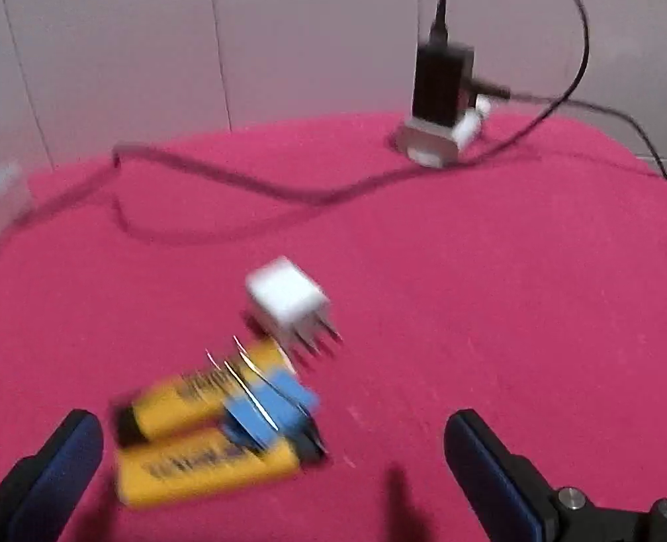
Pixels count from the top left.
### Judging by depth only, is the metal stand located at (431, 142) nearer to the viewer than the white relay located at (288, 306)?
no

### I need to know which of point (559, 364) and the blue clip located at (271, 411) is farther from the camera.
point (559, 364)

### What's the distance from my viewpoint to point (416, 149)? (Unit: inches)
around 12.7 in

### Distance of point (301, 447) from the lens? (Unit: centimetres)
around 13.7 cm

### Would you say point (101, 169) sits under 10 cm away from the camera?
no

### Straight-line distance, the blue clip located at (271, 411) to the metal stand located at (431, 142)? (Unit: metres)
around 0.253 m

